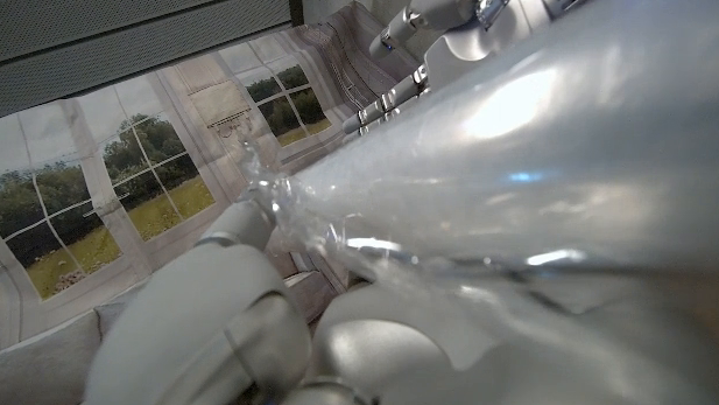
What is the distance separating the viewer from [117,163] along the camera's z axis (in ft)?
1.832

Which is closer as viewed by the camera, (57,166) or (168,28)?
(57,166)

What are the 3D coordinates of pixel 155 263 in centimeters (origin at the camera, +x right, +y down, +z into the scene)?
(-42.5, 11.7, 53.3)

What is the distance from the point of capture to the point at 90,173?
0.547 meters

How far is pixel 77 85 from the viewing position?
1.127 meters

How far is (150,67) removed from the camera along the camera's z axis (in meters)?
1.243

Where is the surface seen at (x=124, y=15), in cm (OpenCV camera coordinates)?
(-98.5, -71.6, 108.4)

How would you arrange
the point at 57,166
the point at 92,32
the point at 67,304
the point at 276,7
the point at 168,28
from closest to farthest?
the point at 67,304 < the point at 57,166 < the point at 92,32 < the point at 168,28 < the point at 276,7

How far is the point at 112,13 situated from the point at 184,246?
3.734ft

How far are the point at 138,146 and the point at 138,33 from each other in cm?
94.0

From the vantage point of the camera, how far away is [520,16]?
0.179 m

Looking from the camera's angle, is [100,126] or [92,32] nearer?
[100,126]

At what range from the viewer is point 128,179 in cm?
54.6

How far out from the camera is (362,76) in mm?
853

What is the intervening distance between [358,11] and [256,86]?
0.527m

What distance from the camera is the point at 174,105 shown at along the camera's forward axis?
630 millimetres

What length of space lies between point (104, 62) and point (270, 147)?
111.0 centimetres

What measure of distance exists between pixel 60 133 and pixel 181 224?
1.130 ft

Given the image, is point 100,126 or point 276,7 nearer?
point 100,126

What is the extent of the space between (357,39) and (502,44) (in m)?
0.833

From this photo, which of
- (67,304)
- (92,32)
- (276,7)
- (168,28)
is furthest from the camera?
(276,7)

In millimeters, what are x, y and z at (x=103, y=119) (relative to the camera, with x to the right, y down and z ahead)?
(-600, -178, 602)

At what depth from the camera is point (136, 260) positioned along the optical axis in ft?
1.719
